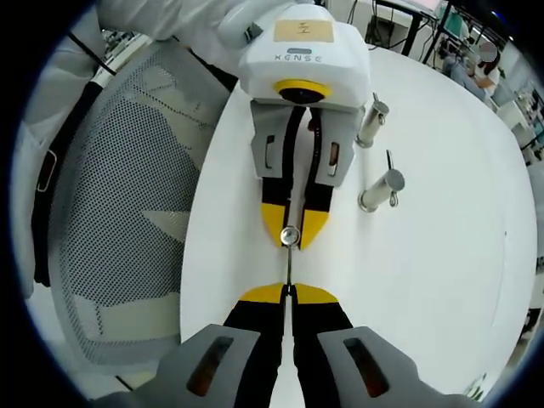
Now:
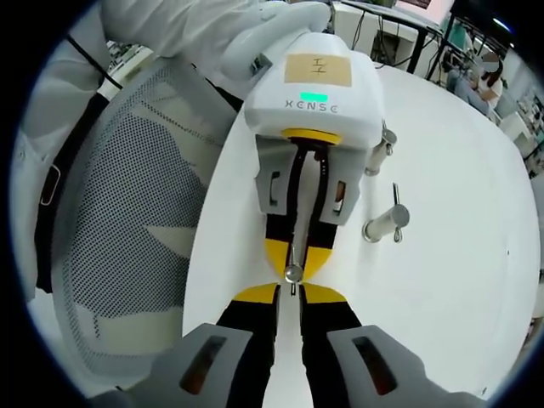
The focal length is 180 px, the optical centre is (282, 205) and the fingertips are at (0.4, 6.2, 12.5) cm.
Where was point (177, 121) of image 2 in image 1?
[170, 104]
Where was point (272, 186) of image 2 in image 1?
[267, 151]
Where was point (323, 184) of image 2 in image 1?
[317, 145]
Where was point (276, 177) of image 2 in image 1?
[271, 141]
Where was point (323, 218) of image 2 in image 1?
[318, 180]
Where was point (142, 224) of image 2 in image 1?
[137, 208]
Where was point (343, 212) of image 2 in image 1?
[338, 174]
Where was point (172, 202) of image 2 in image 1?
[167, 184]
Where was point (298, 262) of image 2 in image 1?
[295, 226]
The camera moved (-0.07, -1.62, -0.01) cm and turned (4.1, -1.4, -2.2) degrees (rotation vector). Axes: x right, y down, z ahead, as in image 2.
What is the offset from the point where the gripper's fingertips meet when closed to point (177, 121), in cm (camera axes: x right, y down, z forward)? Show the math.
Same point in image 1: (170, 104)
Lens distortion: too large to triangulate
Depth ~ 20.2 cm
Right of the camera ~ -14.8 cm
Down from the camera ~ -11.9 cm
Offset = (right, down, depth) - fingertips = (-14.8, -11.9, 20.2) - (0.4, 6.2, 12.5) = (-15.2, -18.1, 7.7) cm
Would closing now pinch that exact spot? no
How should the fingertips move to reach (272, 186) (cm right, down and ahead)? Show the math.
Same point in image 1: (267, 151)
Lens distortion: too large to triangulate
Depth ~ 14.1 cm
Right of the camera = (x - centre x) * depth / focal length = (272 - 282) * 14.1 / 180 = -0.8 cm
Down from the camera = (y - centre y) * depth / focal length = (186 - 205) * 14.1 / 180 = -1.5 cm
Offset = (right, down, depth) - fingertips = (-0.8, -1.5, 14.1) - (0.4, 6.2, 12.5) = (-1.2, -7.7, 1.6) cm
Would closing now pinch that exact spot? no
